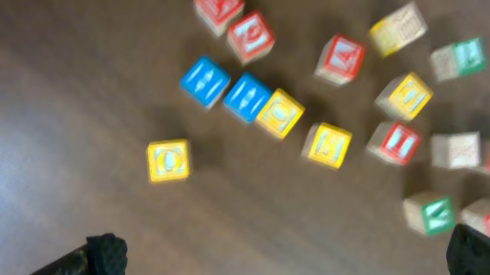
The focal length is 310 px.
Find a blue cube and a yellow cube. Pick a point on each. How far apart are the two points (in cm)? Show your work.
Blue cube: pixel (205, 81), depth ≈ 26.1 cm
Yellow cube: pixel (282, 112), depth ≈ 27.0 cm
Difference across the image ≈ 6.9 cm
Depth difference = 27.0 - 26.1 = 0.9 cm
Straight-line distance = √(difference across the image² + depth difference²) = √(6.9² + 0.9²) = 7.0 cm
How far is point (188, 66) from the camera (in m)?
0.29
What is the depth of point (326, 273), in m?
0.31
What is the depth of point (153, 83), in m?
0.29
